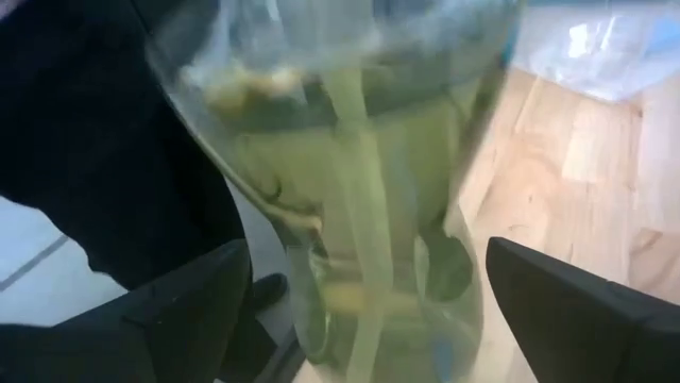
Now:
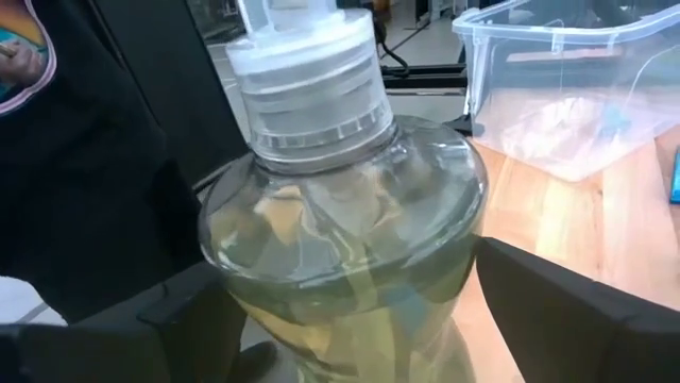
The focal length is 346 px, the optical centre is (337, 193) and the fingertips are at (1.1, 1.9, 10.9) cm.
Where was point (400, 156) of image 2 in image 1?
out of view
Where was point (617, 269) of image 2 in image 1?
[651, 190]
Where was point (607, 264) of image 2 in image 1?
[640, 186]
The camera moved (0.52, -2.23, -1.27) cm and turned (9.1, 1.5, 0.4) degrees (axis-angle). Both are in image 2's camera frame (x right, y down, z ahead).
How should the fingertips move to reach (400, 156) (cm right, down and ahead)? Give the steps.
Match in image 1: out of view, so can't triangulate
Depth ~ 9.1 cm
Right of the camera = (x - centre x) * depth / focal length = (400 - 337) * 9.1 / 346 = 1.7 cm
Down from the camera = (y - centre y) * depth / focal length = (156 - 193) * 9.1 / 346 = -1.0 cm
Offset = (right, down, depth) - fingertips = (1.7, -1.0, 9.1) - (1.1, 1.9, 10.9) = (0.6, -2.9, -1.8) cm
If I closed now, would that point be between the fingertips? no
